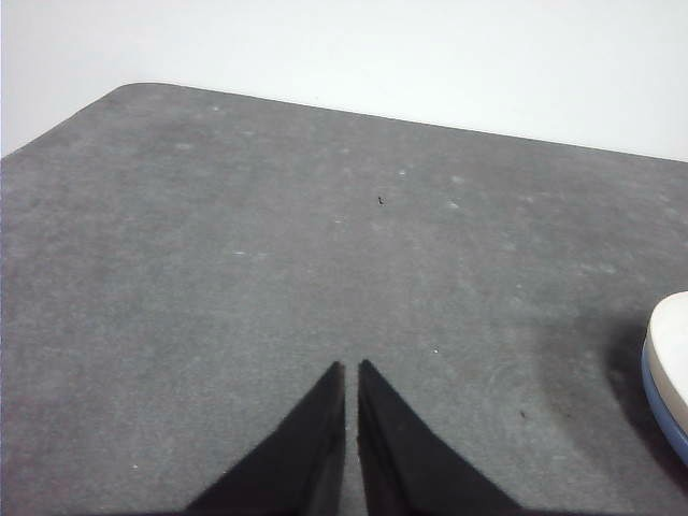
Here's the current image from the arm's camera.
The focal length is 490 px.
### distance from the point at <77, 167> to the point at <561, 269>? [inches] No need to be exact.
17

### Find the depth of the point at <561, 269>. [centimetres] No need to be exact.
42

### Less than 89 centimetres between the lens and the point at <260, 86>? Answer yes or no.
Yes.

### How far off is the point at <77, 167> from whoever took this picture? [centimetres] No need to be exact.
45

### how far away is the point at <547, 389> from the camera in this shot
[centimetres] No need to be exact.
30

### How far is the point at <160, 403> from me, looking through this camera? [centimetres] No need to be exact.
25

